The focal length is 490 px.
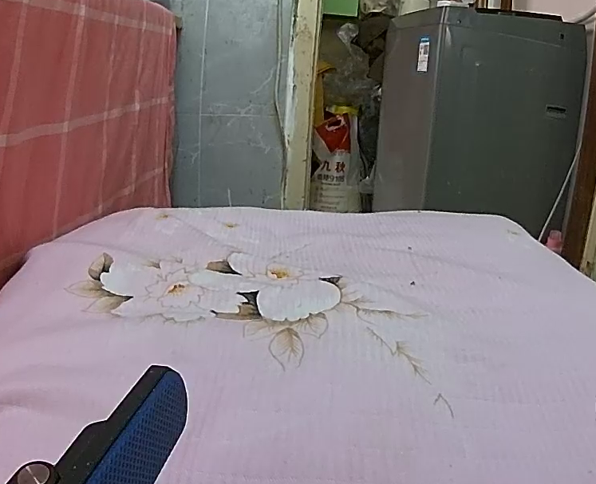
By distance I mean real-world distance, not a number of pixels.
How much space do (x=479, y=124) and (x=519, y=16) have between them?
13.37 inches

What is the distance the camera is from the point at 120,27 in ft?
1.630

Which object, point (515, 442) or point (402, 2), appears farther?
point (402, 2)

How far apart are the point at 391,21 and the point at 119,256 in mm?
1491

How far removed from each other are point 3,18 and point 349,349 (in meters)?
0.312

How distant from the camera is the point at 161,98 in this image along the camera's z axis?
0.712m

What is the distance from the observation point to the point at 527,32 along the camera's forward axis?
117.0 centimetres

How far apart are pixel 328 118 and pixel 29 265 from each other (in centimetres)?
159.2

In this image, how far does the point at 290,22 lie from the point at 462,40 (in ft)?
1.905

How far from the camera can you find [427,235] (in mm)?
431

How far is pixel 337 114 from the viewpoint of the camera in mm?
1828

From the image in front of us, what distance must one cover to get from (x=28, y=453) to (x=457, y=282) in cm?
28.7

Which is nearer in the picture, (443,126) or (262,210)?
(262,210)

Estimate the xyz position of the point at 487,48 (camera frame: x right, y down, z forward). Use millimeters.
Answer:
(498, -529, 1178)

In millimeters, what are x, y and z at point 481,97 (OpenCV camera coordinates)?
(490, -396, 1224)

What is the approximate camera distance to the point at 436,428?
7.74 inches

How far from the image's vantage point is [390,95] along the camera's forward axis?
5.156ft

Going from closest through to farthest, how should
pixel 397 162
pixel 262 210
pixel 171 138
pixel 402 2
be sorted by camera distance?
1. pixel 262 210
2. pixel 171 138
3. pixel 397 162
4. pixel 402 2

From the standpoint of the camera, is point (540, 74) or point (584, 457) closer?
point (584, 457)

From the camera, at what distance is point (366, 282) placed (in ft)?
1.087

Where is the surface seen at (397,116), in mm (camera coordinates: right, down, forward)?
(311, -402, 1501)

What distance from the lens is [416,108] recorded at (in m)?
1.345

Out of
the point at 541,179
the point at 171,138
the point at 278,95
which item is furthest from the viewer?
the point at 541,179
